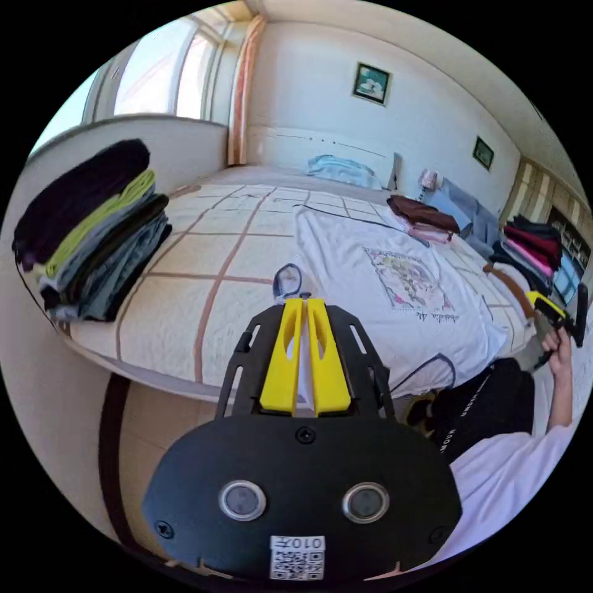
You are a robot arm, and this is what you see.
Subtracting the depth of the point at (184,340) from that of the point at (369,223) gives 0.370 meters.
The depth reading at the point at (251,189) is 0.759 meters.
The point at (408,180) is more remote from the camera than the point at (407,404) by 1.012 meters.
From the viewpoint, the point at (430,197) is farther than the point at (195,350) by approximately 1.440 meters.
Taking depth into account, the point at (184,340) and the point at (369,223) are 0.682 meters apart.
